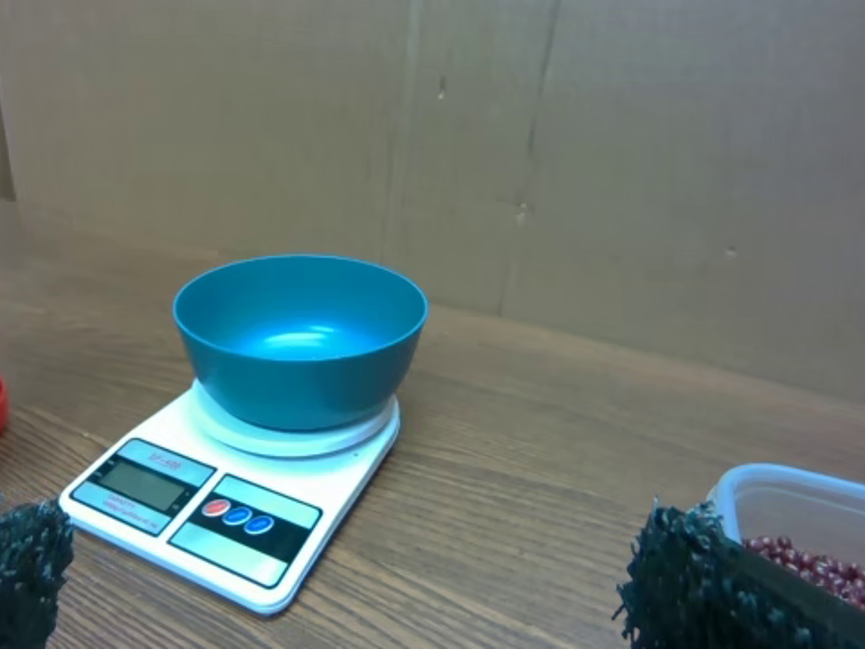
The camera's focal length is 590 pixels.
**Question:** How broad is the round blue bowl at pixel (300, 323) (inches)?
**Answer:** 5.4 inches.

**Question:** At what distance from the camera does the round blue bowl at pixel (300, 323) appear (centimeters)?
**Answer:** 46.8 centimeters.

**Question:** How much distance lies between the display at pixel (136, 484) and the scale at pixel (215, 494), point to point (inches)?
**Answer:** 1.9 inches.

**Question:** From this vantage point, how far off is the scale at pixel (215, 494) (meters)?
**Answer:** 0.338 meters.

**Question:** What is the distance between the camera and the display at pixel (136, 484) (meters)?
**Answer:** 0.344 meters.

